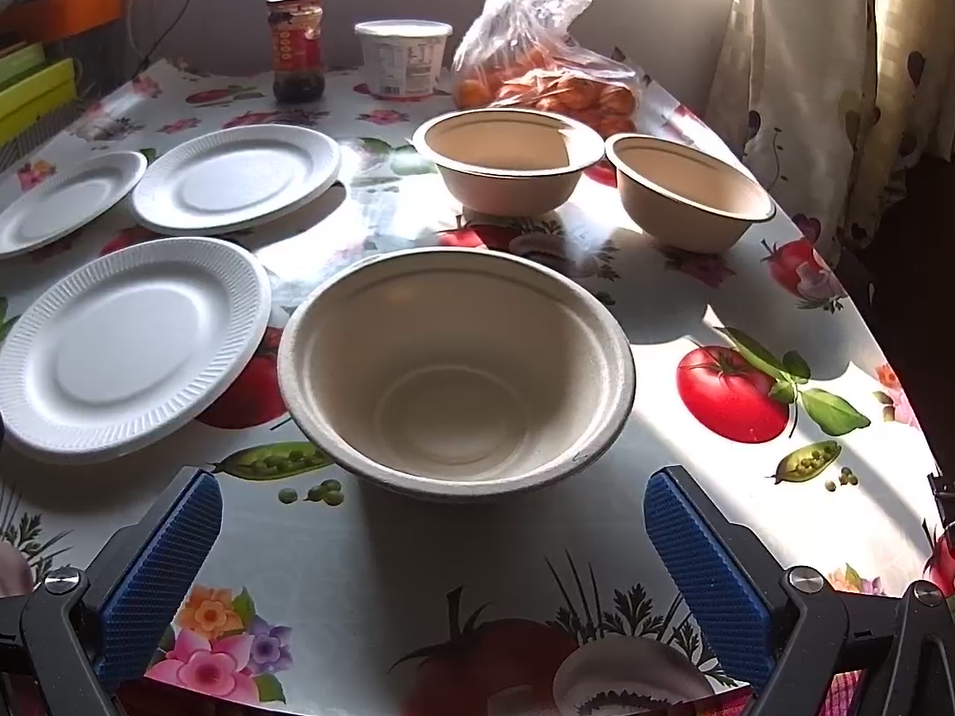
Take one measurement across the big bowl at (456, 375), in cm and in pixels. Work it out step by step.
Physical size ≈ 12.7 cm
Opposite edges: (279, 364), (635, 383)
Size in pixels = sqrt((635 - 279)^2 + (383 - 364)^2) = 357 px
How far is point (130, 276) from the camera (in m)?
0.29
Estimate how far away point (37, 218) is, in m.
0.36
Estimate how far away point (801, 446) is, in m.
0.20
